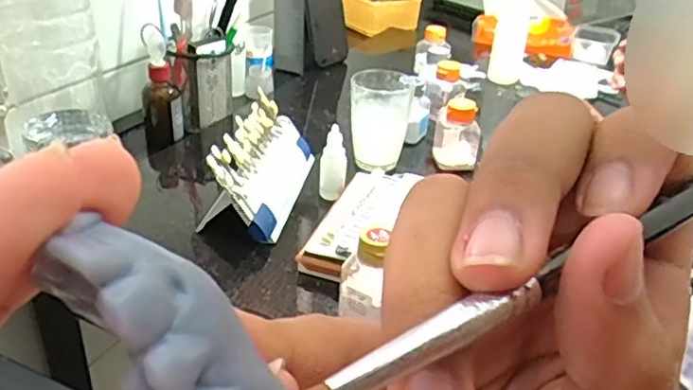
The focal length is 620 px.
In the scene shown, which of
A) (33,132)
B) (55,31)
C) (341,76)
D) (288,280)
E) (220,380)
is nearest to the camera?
(220,380)

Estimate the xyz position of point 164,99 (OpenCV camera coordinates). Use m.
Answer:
(-0.201, -0.105, 0.683)

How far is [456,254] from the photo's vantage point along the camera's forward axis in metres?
0.097

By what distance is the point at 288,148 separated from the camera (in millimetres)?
625

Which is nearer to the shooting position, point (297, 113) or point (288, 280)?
point (288, 280)

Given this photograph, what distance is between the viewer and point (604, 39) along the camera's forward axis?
1.037 m

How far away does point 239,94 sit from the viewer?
845mm

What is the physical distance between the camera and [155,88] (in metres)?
0.683

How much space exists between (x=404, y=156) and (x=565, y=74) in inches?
15.40

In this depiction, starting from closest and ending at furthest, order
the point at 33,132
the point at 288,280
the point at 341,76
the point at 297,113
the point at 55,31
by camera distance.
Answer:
the point at 288,280, the point at 55,31, the point at 33,132, the point at 297,113, the point at 341,76

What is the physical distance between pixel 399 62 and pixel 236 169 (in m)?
0.728

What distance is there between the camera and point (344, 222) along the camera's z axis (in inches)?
20.49

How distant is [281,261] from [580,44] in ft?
2.522

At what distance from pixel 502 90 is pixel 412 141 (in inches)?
9.52

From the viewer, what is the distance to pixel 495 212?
0.097 meters

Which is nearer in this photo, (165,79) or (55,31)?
(55,31)

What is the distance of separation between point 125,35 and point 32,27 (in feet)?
0.670

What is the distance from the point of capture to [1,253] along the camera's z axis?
63mm

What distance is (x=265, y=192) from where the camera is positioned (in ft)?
1.792

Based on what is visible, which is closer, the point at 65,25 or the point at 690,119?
the point at 65,25

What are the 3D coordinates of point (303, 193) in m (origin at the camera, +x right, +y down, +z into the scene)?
(-0.042, -0.001, 0.600)

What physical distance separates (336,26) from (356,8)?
0.528 ft

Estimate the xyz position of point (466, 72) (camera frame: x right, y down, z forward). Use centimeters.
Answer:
(17.8, -18.3, 92.1)
